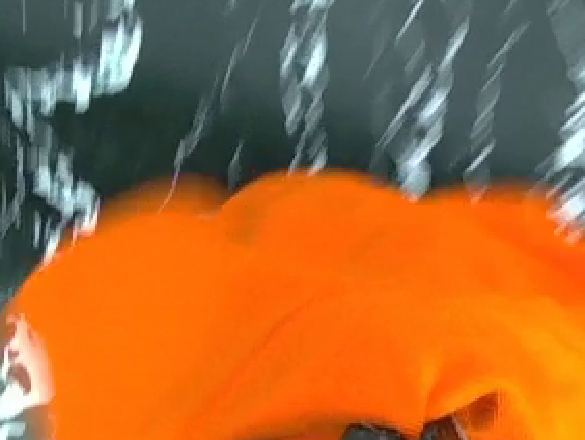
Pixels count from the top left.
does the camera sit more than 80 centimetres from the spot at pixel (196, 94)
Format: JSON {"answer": false}
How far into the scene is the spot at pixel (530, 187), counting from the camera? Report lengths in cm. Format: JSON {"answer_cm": 43.9}
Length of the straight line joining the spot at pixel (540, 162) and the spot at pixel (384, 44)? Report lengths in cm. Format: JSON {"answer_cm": 10.7}
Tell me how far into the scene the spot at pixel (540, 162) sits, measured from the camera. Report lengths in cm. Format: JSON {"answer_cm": 44.3}
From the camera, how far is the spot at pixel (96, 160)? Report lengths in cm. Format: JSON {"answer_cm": 39.6}
